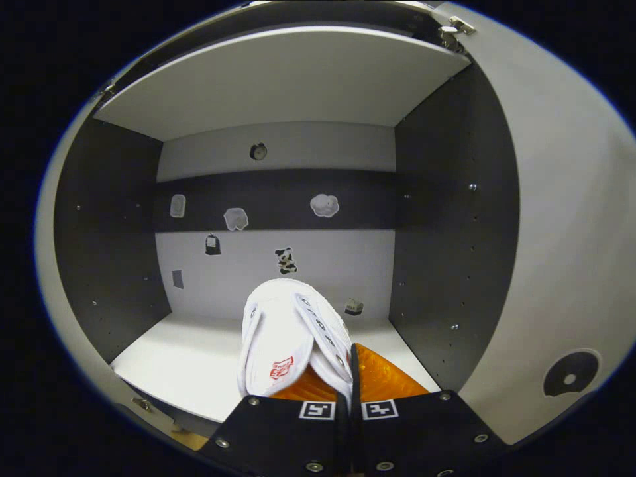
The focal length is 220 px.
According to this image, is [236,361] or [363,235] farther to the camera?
[363,235]

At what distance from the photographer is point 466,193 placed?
0.525 feet

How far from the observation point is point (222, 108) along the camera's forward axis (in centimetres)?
26.9

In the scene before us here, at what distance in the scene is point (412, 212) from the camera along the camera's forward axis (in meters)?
0.293

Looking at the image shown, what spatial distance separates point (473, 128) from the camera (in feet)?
0.421

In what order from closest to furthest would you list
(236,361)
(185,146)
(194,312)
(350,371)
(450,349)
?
1. (350,371)
2. (450,349)
3. (236,361)
4. (185,146)
5. (194,312)

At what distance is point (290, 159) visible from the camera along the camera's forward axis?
1.173 ft

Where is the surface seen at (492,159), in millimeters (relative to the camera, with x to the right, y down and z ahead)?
(137, -75, 115)

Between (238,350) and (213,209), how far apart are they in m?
0.293

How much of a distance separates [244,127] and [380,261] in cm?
40.2

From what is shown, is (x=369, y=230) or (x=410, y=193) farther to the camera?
(x=369, y=230)

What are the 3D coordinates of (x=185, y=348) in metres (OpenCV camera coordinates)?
(-0.250, 0.218, 0.277)

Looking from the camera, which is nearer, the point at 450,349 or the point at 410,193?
the point at 450,349

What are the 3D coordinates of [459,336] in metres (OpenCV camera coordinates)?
(0.141, 0.114, 0.158)

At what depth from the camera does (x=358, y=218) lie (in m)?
0.374

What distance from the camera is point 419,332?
0.835ft

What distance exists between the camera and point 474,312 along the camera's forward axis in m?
0.141

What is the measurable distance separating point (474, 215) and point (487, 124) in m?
0.097

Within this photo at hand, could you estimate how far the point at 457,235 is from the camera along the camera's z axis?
0.180 meters

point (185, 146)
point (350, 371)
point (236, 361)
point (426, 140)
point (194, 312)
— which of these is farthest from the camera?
point (194, 312)

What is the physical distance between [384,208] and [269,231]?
21.4 cm

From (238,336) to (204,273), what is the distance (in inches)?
6.13
